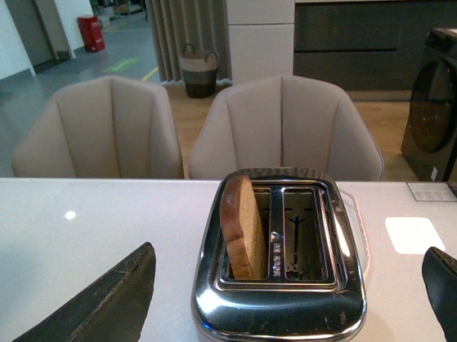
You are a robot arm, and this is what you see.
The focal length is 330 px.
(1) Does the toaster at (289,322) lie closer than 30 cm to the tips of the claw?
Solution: yes
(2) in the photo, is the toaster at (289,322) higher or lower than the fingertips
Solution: lower
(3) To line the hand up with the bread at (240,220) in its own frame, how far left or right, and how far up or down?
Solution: left by 2.7 cm, down by 10.7 cm
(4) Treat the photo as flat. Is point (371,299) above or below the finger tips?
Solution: below
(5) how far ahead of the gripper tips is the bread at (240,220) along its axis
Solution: approximately 16.2 cm
